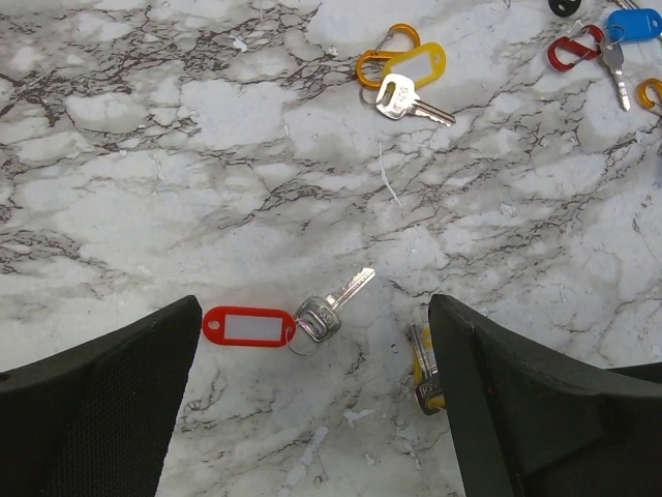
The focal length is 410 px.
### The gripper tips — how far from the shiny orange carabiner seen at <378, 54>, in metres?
It measures 0.174 m.

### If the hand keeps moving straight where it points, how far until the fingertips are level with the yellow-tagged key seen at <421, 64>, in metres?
Still 0.170 m.

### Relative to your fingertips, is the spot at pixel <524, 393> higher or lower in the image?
The spot at pixel <524, 393> is lower in the image.

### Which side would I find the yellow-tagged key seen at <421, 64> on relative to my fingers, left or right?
Right, I think.

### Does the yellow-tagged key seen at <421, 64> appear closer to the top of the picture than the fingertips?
Yes.

